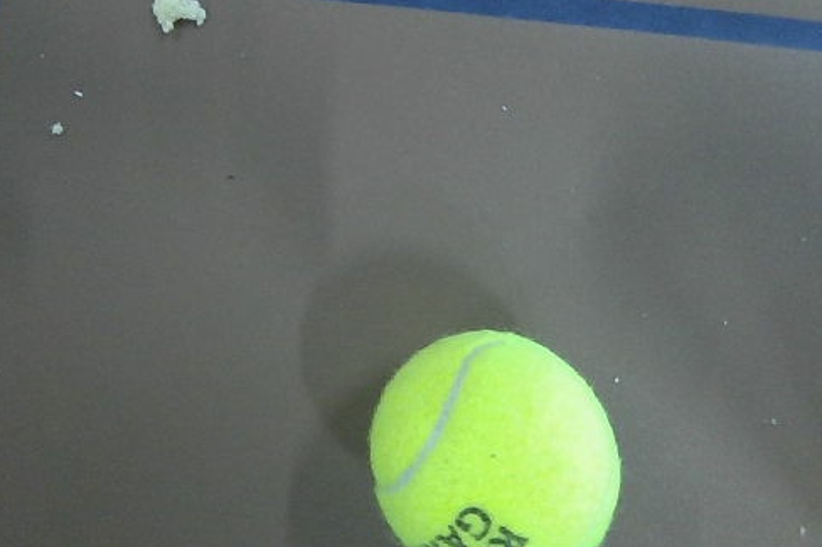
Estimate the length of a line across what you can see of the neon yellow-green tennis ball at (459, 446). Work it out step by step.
Real size ≈ 6.3 cm
Edge pixels: (371, 446), (615, 446)
Size in the image = 615 - 371 = 244 px
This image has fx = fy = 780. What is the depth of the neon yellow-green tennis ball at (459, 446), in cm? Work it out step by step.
Depth = focal length × real size / size in the image = 780 × 6.3 / 244 = 20.1 cm
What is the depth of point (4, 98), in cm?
24.4
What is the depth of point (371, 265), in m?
0.249
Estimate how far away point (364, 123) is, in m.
0.249
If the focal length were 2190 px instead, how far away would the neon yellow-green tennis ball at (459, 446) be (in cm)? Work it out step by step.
Depth = focal length × real size / size in the image = 2190 × 6.3 / 244 = 56.5 cm
